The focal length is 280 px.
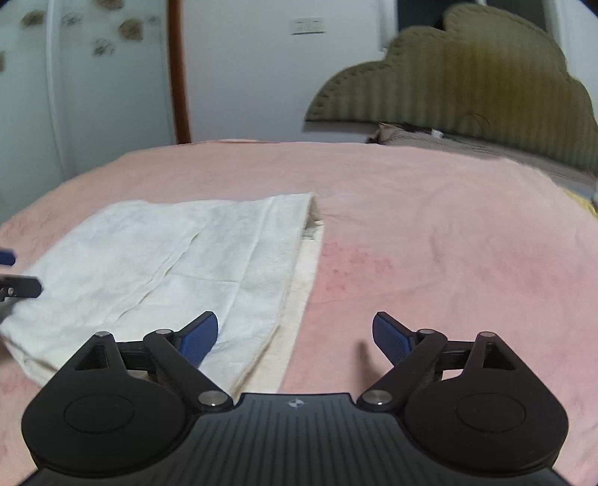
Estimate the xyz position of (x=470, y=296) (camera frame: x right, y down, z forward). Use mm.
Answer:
(156, 39, 221)

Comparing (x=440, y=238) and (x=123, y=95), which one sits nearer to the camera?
(x=440, y=238)

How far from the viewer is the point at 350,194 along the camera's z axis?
405 mm

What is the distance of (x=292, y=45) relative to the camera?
1.162m

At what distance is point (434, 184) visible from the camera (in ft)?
1.469

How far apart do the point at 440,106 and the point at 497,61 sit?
1.561 ft

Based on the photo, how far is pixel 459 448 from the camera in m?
0.037

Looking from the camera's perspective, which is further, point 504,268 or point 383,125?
point 383,125

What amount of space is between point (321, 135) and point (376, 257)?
1297mm

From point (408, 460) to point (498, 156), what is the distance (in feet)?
4.447

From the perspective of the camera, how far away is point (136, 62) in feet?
3.272

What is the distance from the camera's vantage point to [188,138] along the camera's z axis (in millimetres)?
1537

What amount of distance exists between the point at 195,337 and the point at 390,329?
8.5cm

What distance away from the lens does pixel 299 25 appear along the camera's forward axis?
109.5 centimetres

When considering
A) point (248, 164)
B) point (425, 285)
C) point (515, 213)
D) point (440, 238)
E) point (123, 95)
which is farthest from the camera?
point (123, 95)

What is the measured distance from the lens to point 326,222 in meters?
0.330

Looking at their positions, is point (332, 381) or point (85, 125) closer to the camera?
point (332, 381)

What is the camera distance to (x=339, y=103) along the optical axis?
1.253 meters

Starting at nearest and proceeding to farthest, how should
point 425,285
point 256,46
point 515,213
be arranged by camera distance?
point 425,285 < point 515,213 < point 256,46

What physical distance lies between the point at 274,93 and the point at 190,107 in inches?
21.44

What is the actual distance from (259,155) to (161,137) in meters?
1.115

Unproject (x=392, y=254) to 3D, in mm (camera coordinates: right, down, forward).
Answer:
(92, 1, 274)

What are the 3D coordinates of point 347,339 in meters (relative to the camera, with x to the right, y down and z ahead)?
(0.032, 0.061, 0.191)
